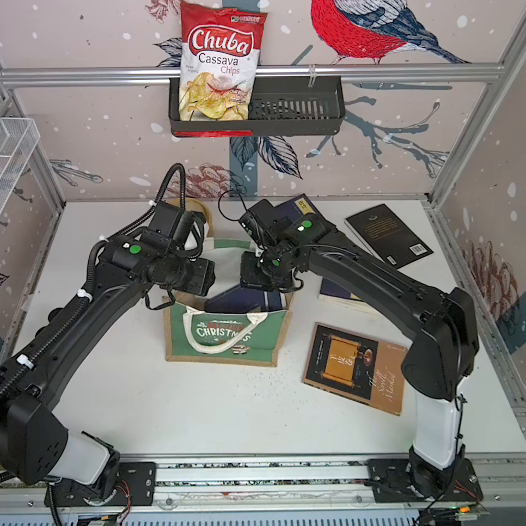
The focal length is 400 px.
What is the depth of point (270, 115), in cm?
107.1
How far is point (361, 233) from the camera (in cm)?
113.3
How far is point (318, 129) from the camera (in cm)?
94.0
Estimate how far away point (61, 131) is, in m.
1.091
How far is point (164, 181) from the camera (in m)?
0.632
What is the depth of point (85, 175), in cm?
120.9
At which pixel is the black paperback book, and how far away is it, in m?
(379, 222), 1.150 m
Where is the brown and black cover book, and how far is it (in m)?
(353, 365), 0.878 m
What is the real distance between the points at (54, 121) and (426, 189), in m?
1.124
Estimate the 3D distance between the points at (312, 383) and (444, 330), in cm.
44.9
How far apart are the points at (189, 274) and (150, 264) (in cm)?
15.9
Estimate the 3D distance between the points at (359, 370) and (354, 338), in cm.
7.6
